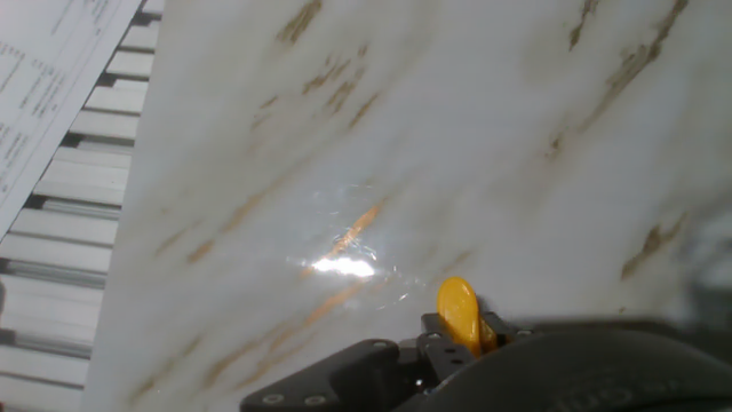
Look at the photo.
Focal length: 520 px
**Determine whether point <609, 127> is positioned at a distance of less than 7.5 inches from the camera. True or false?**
false

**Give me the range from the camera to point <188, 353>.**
approximately 12.7 inches

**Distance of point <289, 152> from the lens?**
approximately 13.4 inches

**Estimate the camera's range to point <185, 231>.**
approximately 13.3 inches

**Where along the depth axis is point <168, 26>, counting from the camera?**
approximately 14.3 inches

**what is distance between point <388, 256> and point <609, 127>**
approximately 6.3 inches

